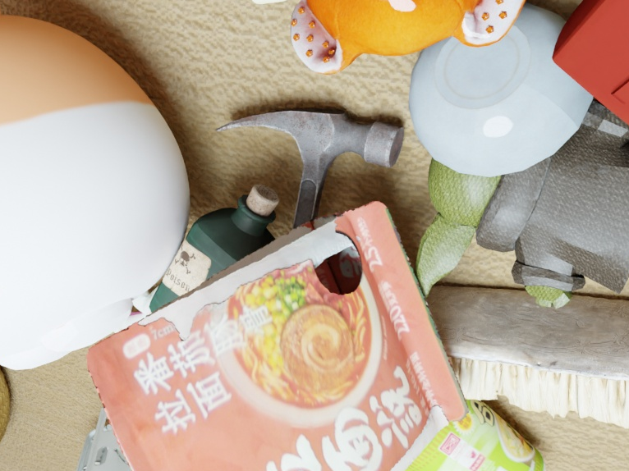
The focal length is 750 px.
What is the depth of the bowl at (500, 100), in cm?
43.6
